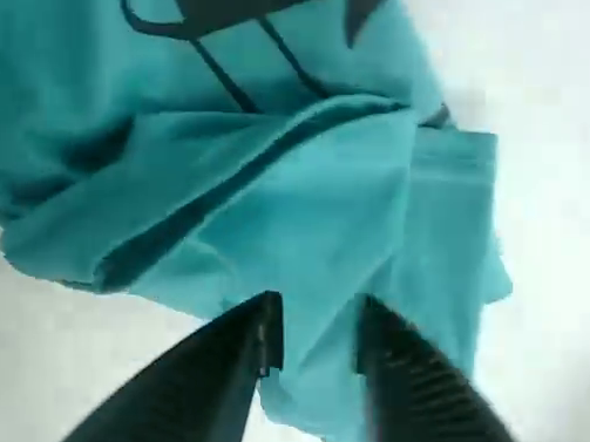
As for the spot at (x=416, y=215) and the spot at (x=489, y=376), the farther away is the spot at (x=489, y=376).
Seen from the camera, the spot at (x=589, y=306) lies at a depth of 19.8 cm.
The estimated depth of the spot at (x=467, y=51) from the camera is 16.7 cm.
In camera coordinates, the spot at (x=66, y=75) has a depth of 16.1 cm.
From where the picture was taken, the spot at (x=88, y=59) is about 16.0 cm away.
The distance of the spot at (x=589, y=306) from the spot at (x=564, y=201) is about 4.5 cm.
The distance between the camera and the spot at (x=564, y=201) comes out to 18.4 cm.
